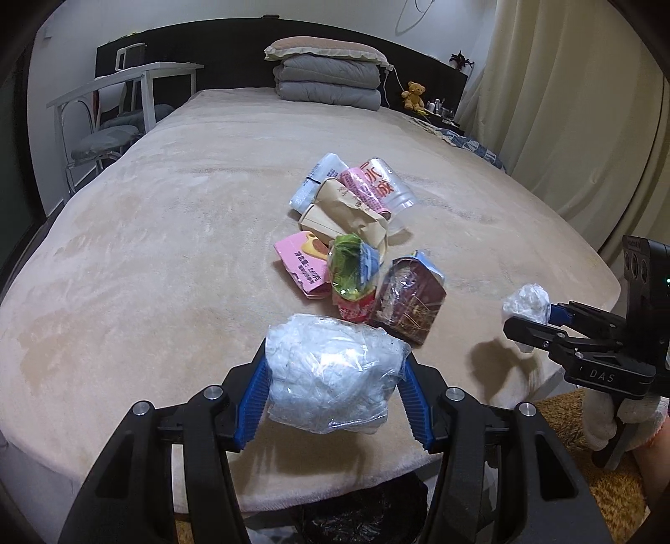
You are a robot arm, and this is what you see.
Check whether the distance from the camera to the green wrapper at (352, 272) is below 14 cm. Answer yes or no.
No.
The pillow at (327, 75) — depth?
About 110 cm.
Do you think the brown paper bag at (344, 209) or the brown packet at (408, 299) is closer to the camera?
The brown packet.
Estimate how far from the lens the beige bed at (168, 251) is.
About 21 cm.
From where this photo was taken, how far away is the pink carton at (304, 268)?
About 21 cm.
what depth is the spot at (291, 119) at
About 68 cm.
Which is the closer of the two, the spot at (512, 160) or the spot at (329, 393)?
The spot at (329, 393).
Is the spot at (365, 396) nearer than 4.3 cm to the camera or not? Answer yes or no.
No.
